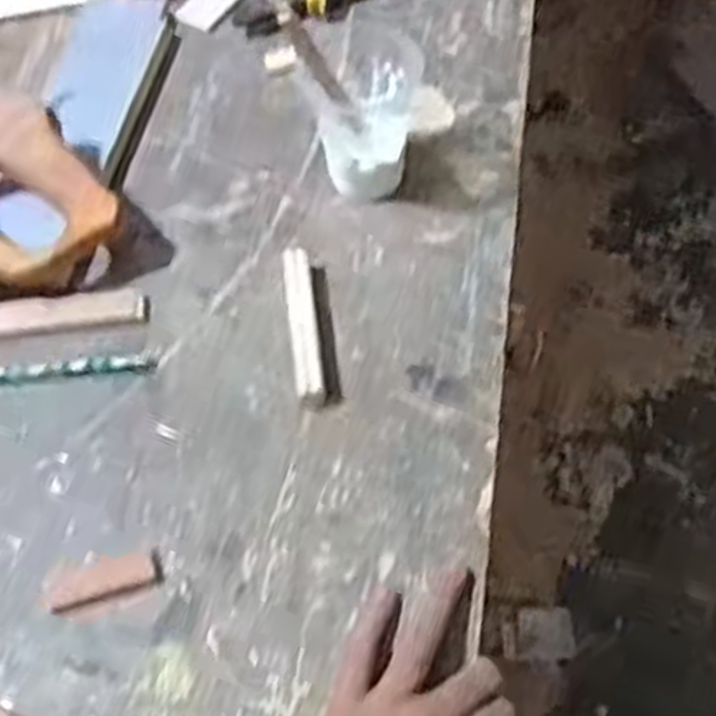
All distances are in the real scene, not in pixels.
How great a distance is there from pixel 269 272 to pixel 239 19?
0.224 metres

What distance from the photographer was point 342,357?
1.954ft

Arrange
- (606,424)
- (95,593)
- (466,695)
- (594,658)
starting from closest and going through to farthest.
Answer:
(466,695), (95,593), (594,658), (606,424)

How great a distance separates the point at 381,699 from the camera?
46.6 cm

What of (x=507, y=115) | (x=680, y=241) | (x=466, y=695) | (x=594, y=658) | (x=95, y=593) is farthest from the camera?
(x=680, y=241)

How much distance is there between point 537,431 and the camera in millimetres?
1443

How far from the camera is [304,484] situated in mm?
553

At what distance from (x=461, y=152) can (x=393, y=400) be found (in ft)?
0.606

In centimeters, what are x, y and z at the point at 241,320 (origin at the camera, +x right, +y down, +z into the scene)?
(-6.8, -2.2, 60.7)

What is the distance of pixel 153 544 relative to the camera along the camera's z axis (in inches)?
21.31

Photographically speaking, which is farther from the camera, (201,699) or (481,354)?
(481,354)

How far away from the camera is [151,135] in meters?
0.683

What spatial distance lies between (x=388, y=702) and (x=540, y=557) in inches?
36.48

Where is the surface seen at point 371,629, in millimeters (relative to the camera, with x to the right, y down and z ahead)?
(7, 133, 511)

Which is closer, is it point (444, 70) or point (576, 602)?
point (444, 70)

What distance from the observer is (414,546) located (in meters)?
0.531

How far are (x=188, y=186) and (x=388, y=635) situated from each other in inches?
12.53

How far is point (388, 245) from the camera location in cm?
63.7

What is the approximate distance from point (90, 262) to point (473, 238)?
9.23 inches

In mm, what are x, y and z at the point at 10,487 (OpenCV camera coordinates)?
(-188, 70, 563)

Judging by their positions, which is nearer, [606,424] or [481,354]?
[481,354]

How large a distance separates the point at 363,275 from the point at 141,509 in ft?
0.628

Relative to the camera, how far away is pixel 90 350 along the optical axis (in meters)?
0.600
